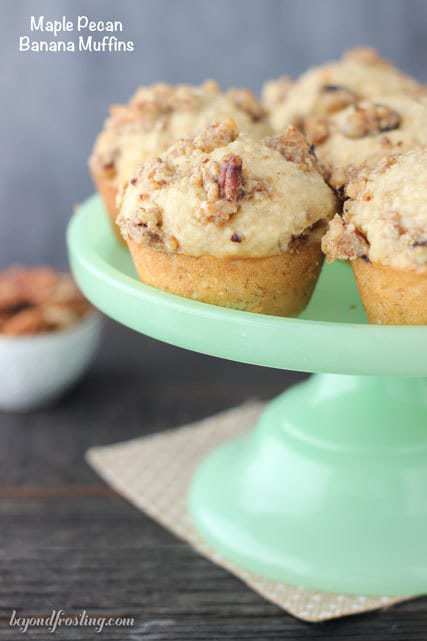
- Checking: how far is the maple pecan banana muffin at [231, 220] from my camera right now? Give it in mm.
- That's 457 mm.
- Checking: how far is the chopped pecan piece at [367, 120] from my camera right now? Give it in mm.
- That's 509 mm.
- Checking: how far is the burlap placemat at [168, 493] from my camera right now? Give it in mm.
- That's 569 mm.
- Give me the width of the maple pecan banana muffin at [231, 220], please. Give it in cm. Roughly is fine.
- Around 7 cm across.
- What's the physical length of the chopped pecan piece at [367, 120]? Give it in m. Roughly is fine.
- I'd guess 0.02 m.
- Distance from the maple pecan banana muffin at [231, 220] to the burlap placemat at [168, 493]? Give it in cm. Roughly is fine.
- Around 16 cm.
